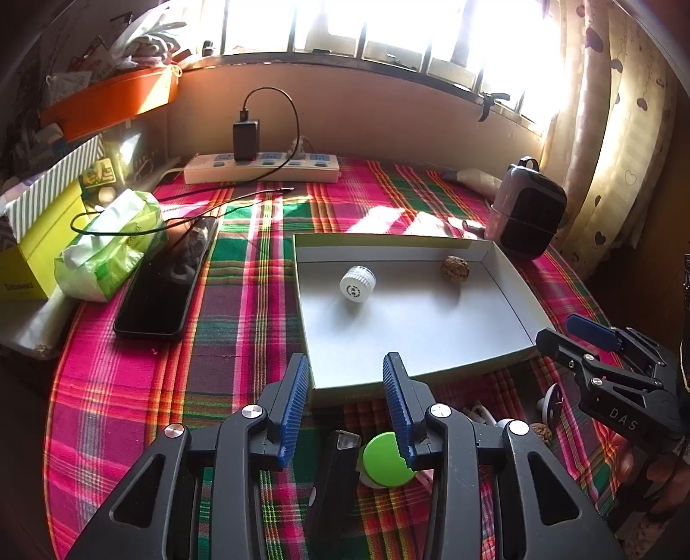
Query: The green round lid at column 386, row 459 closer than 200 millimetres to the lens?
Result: yes
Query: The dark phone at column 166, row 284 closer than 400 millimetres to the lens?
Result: yes
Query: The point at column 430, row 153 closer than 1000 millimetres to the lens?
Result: yes
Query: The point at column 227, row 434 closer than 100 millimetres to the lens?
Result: yes
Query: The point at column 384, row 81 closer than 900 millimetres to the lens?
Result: yes
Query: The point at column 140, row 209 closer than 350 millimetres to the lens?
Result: yes
